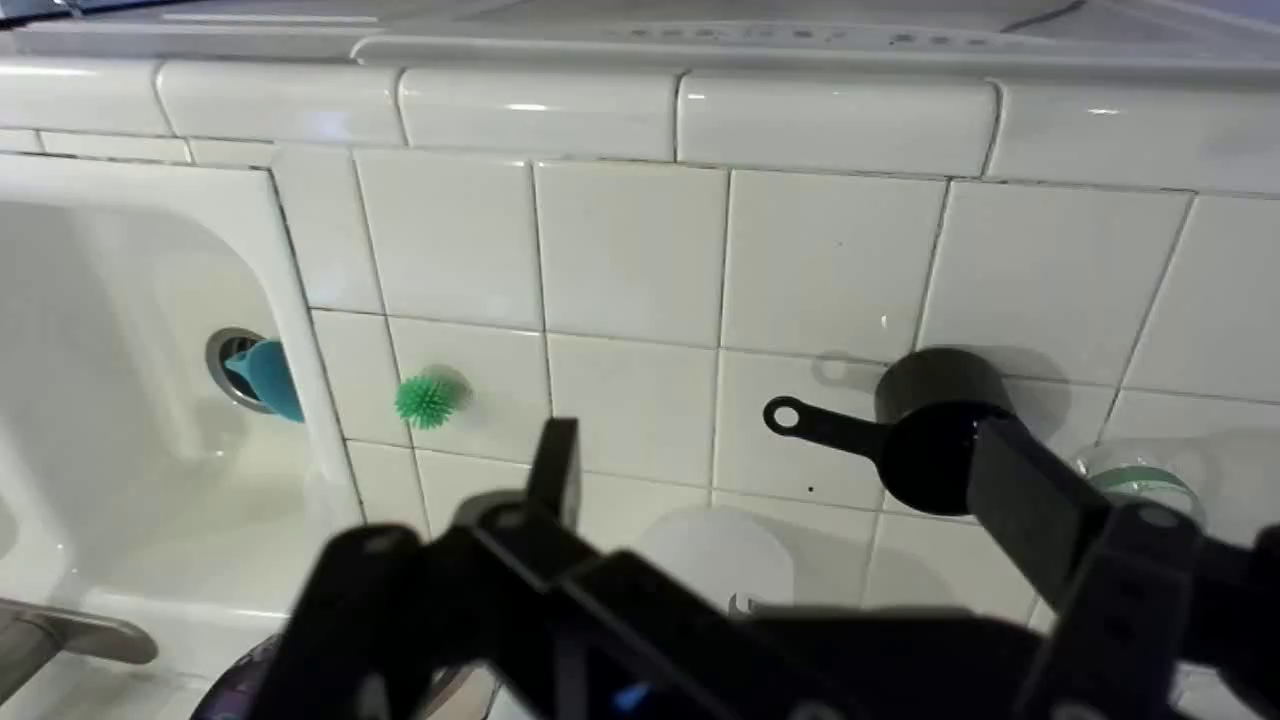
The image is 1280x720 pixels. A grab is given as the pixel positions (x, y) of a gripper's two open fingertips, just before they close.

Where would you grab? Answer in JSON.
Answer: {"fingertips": [[389, 409], [461, 374]]}

